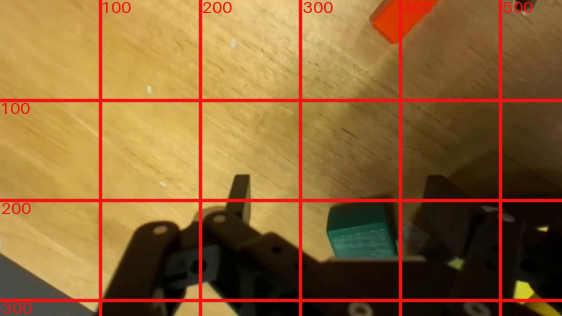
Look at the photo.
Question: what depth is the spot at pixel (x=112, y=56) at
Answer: 22.7 centimeters

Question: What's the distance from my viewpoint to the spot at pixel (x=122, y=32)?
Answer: 21.7 centimeters

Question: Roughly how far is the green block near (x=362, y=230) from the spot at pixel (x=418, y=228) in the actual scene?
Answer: 5.0 centimeters

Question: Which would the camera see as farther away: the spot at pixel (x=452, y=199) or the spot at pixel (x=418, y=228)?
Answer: The spot at pixel (x=418, y=228)

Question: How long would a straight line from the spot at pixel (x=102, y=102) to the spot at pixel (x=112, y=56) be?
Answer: 3.9 centimeters

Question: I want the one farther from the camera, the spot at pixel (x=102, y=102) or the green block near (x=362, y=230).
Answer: The spot at pixel (x=102, y=102)

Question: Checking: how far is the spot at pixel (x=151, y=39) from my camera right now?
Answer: 21.5 centimeters

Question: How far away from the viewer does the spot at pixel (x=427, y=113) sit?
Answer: 19.5 centimeters

